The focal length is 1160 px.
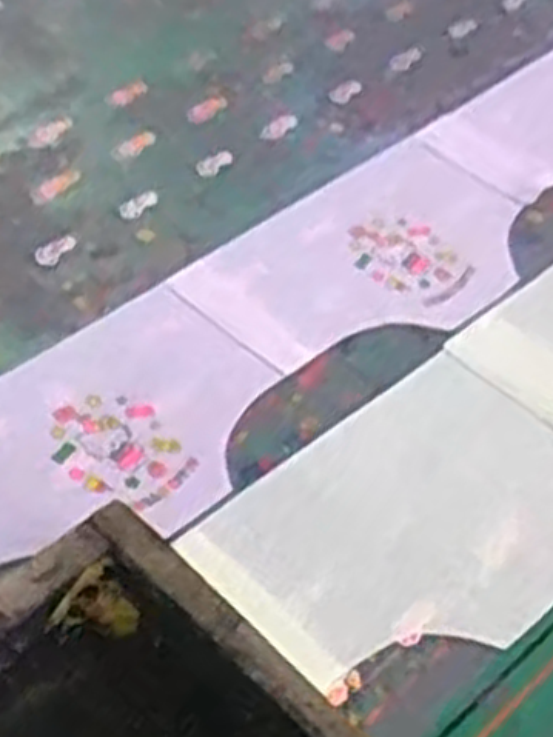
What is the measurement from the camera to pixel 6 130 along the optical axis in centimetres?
89.7

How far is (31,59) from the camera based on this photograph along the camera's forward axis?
3.149 feet

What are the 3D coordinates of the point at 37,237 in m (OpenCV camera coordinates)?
(-0.167, -0.090, 0.815)

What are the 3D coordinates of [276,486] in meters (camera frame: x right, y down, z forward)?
(0.000, 0.071, 0.689)

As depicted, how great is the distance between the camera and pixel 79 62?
3.160 ft

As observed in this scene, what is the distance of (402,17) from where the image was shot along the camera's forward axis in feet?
3.56

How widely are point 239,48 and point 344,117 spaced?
0.12m

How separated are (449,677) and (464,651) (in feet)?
0.06

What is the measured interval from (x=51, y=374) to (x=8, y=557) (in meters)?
0.14

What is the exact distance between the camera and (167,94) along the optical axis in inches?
37.49

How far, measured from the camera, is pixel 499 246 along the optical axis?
875 mm

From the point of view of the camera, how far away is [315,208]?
86.9 cm

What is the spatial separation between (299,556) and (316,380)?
14.1 cm

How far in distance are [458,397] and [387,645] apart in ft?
0.63

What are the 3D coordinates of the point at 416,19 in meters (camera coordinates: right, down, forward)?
(0.121, -0.303, 1.079)

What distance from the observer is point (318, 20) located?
106.6cm

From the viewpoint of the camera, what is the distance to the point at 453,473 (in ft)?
2.35
